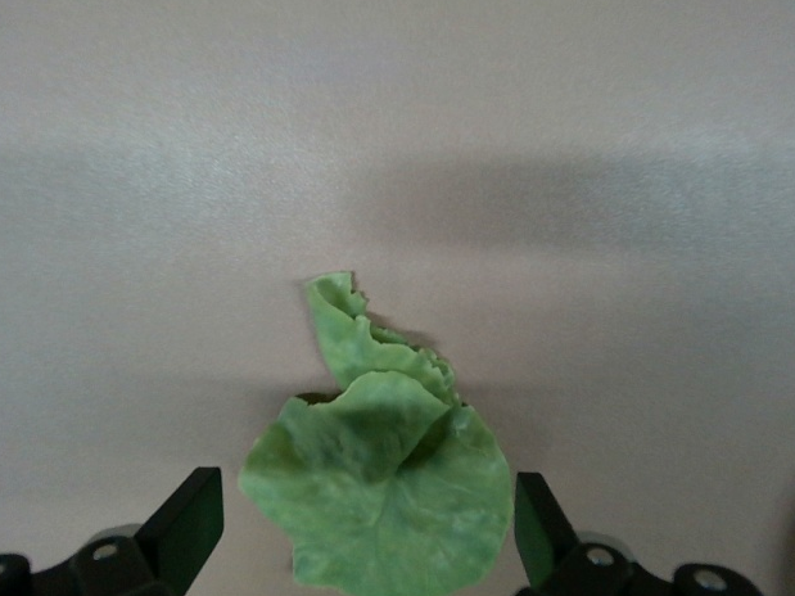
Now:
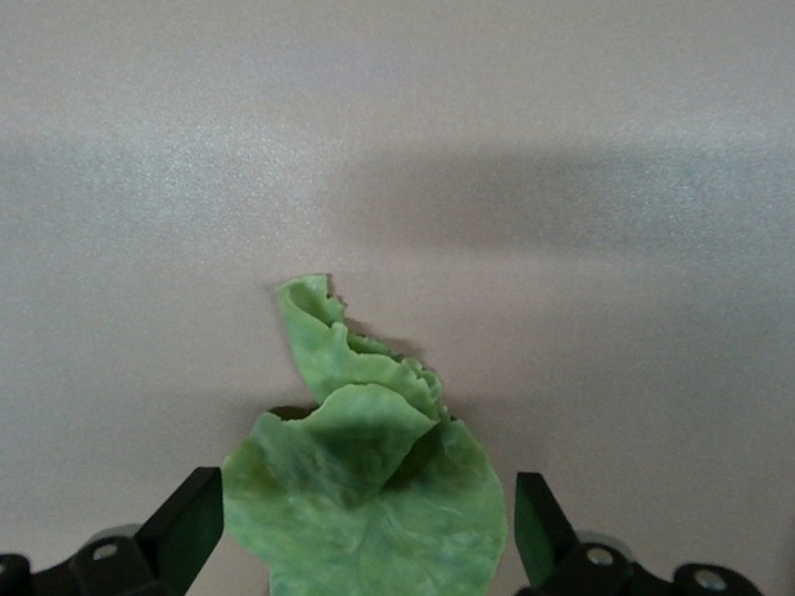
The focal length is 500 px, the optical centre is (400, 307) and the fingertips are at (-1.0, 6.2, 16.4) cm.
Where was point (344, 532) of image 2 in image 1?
[364, 507]
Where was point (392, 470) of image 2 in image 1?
[409, 450]
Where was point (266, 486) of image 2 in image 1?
[293, 465]
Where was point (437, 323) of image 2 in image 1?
[450, 316]
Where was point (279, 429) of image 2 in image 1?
[305, 413]
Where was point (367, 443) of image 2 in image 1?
[387, 425]
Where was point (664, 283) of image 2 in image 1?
[658, 282]
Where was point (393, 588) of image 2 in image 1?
[408, 560]
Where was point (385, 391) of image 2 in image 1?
[404, 377]
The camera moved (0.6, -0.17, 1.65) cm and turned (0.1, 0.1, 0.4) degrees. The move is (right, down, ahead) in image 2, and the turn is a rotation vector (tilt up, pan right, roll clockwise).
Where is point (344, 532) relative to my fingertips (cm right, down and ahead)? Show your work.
Same point in image 1: (364, 507)
Lens distortion: small
Corrected for the turn = (364, 507) rotated by (-0.1, -0.1, -0.4) degrees = (364, 508)
Parallax in y = 508 - 532 = -24 px
Pixels from centre = 508 - 307 = 201 px
Depth = (focal length * move down - pixels from centre * move ahead) / parallax = (500 * (-0.17) - 201 * 1.65) / (-24) = (-85 - 331.65) / (-24) = -416.65 / (-24) = 17.4 cm
Right of the camera = (x - centre x) * depth / focal length = (344 - 400) * 17.4 / 500 = -1.9 cm
Down from the camera = (y - centre y) * depth / focal length = (532 - 307) * 17.4 / 500 = 7.8 cm
From the fingertips = (right, down, depth) - fingertips = (-1.9, 7.8, 17.4) - (-1.0, 6.2, 16.4) = (-0.9, 1.6, 1.0) cm
Between the fingers? maybe
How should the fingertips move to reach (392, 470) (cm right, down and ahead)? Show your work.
Same point in image 1: (409, 450)
Lens distortion: small
Corrected for the turn = (409, 450) rotated by (-0.1, -0.1, -0.4) degrees = (409, 451)
Parallax in y = 451 - 470 = -19 px
Pixels from centre = 451 - 307 = 144 px
Depth = (focal length * move down - pixels from centre * move ahead) / parallax = (500 * (-0.17) - 144 * 1.65) / (-19) = (-85 - 237.6) / (-19) = -322.6 / (-19) = 17.0 cm
Right of the camera = (x - centre x) * depth / focal length = (392 - 400) * 17.0 / 500 = -0.3 cm
Down from the camera = (y - centre y) * depth / focal length = (470 - 307) * 17.0 / 500 = 5.5 cm
From the fingertips = (right, down, depth) - fingertips = (-0.3, 5.5, 17.0) - (-1.0, 6.2, 16.4) = (0.7, -0.7, 0.6) cm
Between the fingers? maybe
